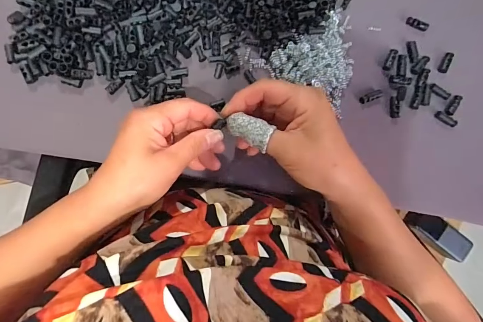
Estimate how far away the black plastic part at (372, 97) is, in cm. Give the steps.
Edges: (358, 101), (382, 91)
Actual size ≈ 3.0 cm
Apparent size = √((382 - 358)² + (101 - 91)²) = 26 px
Focal length ≈ 310 px
Distance = focal length × actual size / apparent size = 310 × 3.0 / 26 = 35.8 cm
